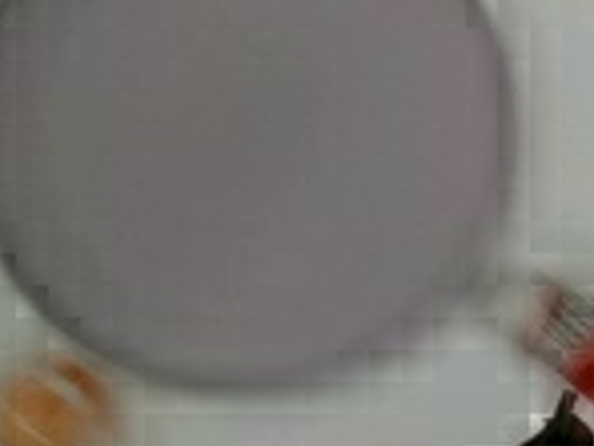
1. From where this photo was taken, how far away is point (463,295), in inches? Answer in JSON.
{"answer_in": 22.3}
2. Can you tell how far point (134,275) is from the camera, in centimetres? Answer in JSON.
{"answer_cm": 58.0}
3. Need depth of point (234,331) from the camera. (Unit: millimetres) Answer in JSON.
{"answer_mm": 576}
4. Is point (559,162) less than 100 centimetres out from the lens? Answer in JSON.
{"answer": true}
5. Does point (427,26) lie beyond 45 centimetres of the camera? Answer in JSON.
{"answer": true}
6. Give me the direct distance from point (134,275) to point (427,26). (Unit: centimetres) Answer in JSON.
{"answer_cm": 17.3}
